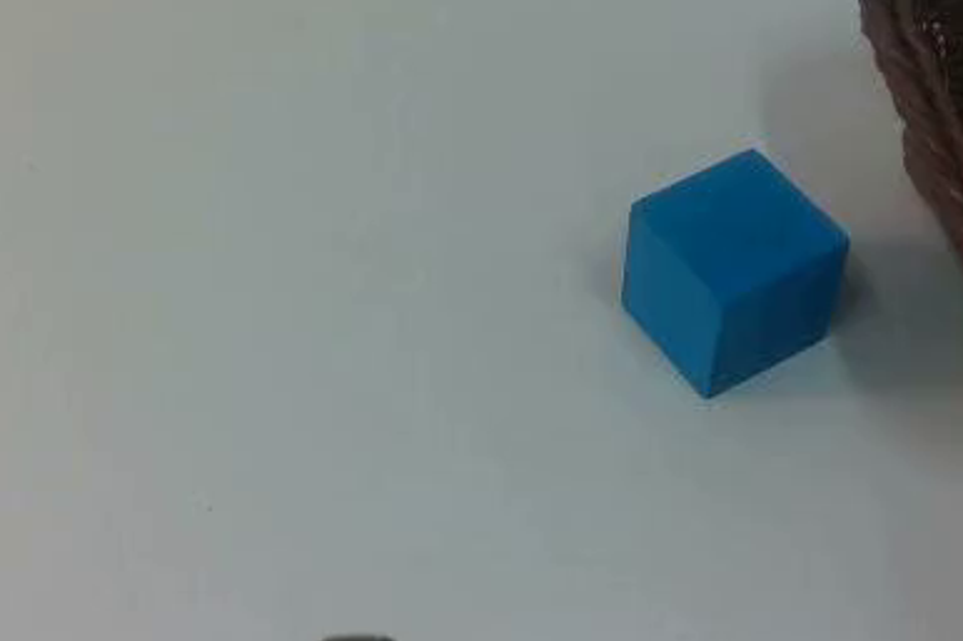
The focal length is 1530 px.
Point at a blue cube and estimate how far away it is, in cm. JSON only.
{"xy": [734, 255], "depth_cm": 46.2}
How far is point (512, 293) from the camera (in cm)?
52.0
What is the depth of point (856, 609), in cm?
43.7
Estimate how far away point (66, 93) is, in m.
0.593
